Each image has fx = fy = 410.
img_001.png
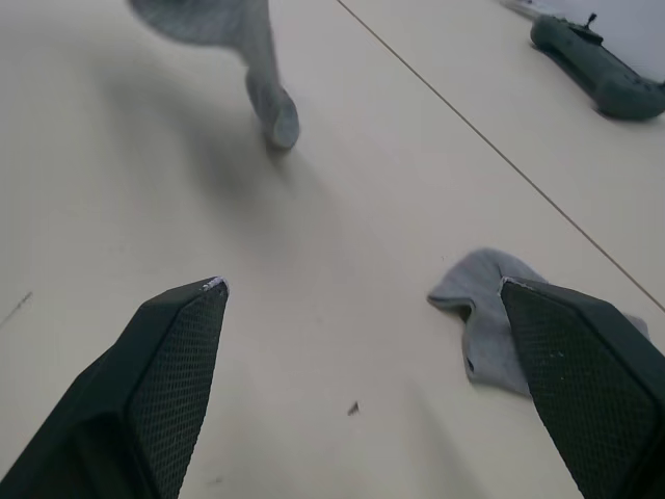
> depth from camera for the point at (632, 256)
286 mm
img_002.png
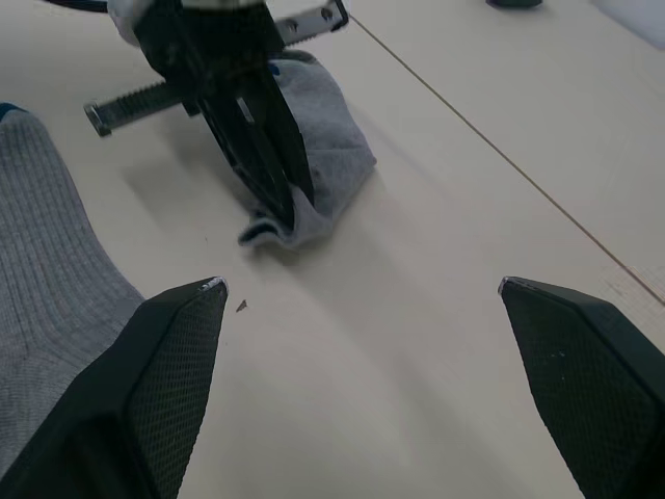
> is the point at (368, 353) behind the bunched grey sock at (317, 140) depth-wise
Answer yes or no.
no
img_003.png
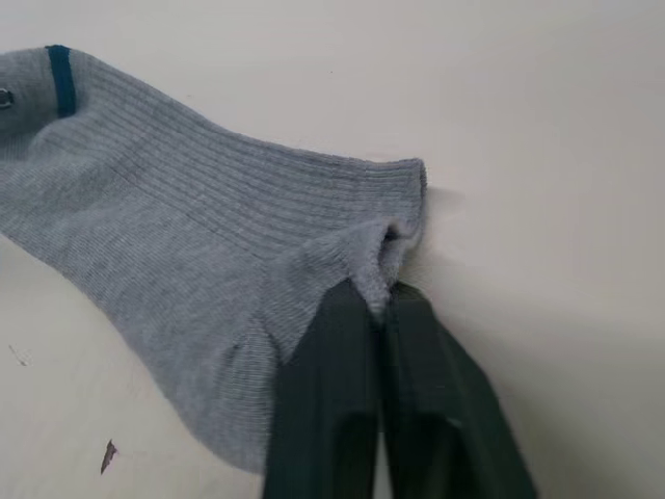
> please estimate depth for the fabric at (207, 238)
128 mm
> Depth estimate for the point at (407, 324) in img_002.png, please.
197 mm
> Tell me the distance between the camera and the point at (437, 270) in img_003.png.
105 mm
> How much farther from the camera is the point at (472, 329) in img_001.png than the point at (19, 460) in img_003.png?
98 mm
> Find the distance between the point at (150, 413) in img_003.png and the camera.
106 mm
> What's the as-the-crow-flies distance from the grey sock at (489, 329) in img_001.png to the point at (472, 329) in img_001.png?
11 mm
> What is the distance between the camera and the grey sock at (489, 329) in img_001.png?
210 mm
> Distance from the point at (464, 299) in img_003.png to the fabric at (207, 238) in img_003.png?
79 mm
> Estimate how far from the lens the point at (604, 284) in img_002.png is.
247 mm
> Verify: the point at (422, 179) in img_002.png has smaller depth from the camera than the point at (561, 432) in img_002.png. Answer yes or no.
no
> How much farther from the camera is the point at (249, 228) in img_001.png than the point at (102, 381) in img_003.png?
114 mm
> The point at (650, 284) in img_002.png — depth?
258 mm
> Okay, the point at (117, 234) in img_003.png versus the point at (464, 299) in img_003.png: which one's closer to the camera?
the point at (464, 299) in img_003.png
